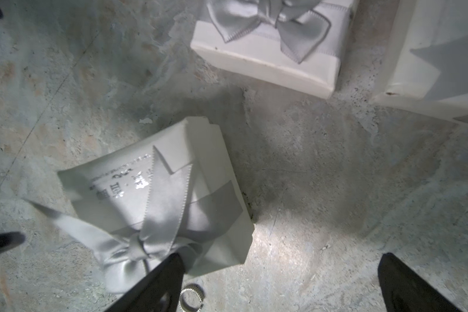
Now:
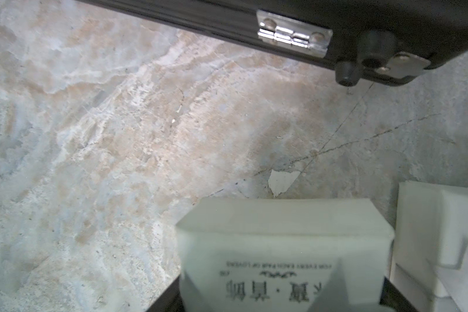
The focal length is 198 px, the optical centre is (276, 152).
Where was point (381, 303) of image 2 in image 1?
on the gripper
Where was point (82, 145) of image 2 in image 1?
out of view
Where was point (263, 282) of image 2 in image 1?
moved
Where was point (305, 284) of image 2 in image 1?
moved
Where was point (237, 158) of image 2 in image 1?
out of view
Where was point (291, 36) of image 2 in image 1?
out of view
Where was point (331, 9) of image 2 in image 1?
out of view
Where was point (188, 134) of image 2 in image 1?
out of view
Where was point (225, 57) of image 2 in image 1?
out of view
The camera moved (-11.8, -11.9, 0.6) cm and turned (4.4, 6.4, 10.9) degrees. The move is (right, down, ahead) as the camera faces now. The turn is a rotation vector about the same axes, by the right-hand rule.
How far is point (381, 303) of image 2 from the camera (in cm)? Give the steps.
In image 1: it moves with the camera, so can't triangulate
Estimated depth ≈ 6.8 cm
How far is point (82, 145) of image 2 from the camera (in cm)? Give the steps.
In image 1: out of view, so can't triangulate
Estimated depth ≈ 13.8 cm
